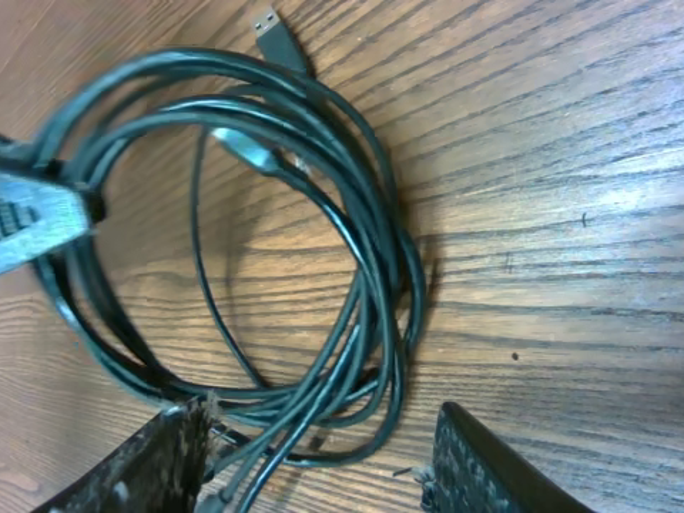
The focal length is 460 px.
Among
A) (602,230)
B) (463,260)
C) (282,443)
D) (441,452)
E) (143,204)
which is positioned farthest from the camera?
(143,204)

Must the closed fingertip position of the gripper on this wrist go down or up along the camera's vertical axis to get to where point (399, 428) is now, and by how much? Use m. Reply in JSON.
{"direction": "down", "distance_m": 0.025}

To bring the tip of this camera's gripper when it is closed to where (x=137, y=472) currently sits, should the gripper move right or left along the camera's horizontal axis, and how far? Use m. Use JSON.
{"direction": "left", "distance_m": 0.025}

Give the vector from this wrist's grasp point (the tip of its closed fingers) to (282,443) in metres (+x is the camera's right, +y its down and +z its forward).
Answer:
(-0.018, 0.034, 0.073)

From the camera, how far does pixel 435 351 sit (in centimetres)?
15.2

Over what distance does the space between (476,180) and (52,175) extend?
5.16 inches

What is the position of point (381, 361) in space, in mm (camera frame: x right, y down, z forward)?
(13, 36, 160)

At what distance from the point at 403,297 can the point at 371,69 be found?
81mm

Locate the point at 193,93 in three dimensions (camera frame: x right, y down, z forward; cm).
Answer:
(-7.3, -8.0, 22.2)

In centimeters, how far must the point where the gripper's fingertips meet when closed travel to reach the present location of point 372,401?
6.4

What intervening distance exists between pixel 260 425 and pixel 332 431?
0.032m

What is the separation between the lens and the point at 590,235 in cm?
12.4

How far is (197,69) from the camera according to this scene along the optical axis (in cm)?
15.7

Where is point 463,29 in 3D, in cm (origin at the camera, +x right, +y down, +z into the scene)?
(3.7, -7.0, 14.3)

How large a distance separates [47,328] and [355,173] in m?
0.332

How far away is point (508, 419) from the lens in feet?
0.453

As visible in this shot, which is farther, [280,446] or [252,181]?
[252,181]

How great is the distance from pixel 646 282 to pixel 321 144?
0.315 ft

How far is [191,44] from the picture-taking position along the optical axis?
0.228 metres

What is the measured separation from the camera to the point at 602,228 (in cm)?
12.2

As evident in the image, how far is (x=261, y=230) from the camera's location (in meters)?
0.201

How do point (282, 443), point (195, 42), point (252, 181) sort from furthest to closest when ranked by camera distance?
point (195, 42)
point (252, 181)
point (282, 443)

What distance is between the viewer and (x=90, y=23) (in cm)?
29.9

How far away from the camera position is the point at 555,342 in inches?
5.11

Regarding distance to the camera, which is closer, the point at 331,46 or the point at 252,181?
the point at 331,46

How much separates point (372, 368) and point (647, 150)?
10.3 cm

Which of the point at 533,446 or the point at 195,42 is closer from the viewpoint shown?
the point at 533,446
